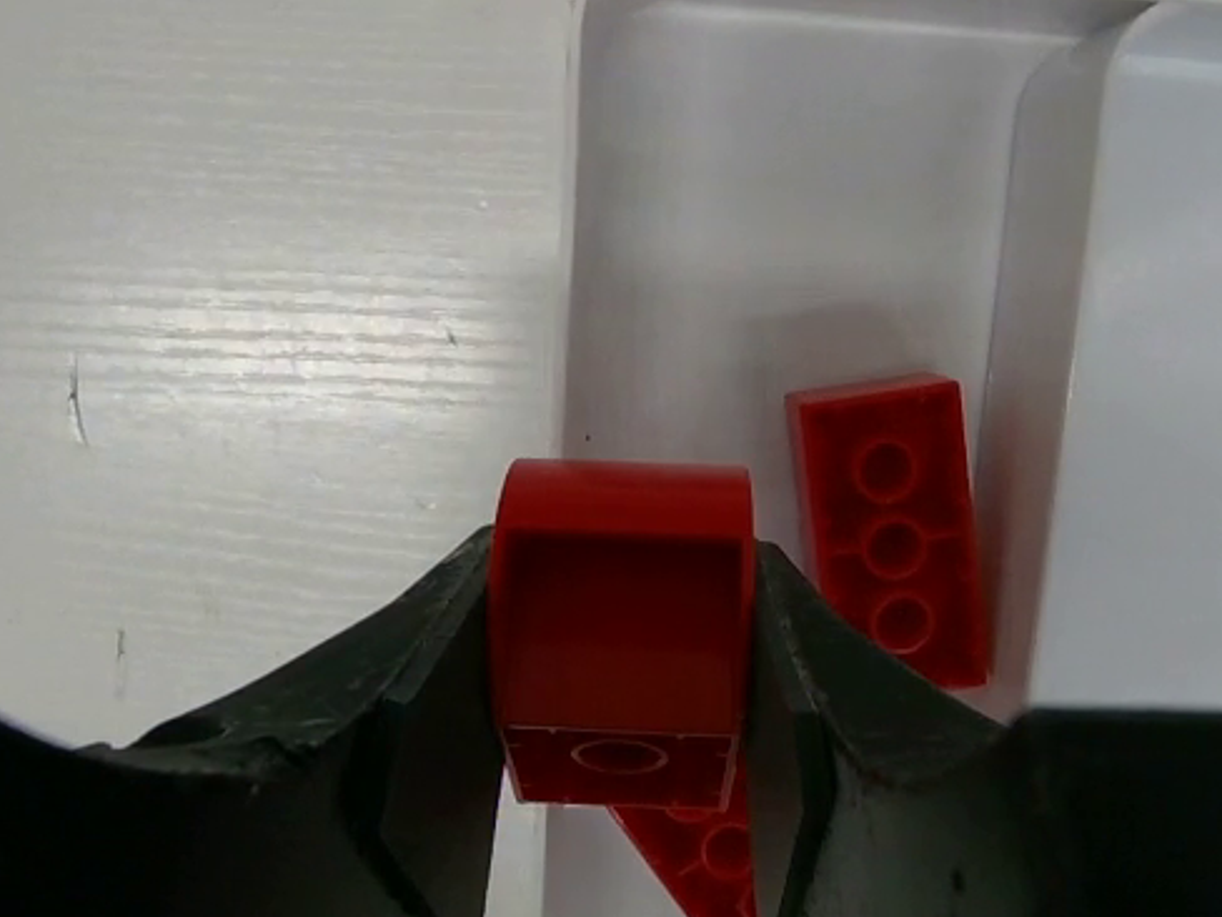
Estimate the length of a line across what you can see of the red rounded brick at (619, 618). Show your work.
Real size ~ 4.9 cm
Edges: (610, 807), (627, 464)
Size in pixels = sqrt((627 - 610)**2 + (807 - 464)**2) = 343 px
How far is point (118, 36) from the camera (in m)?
0.197
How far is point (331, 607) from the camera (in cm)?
21.9
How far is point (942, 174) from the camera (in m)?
0.210
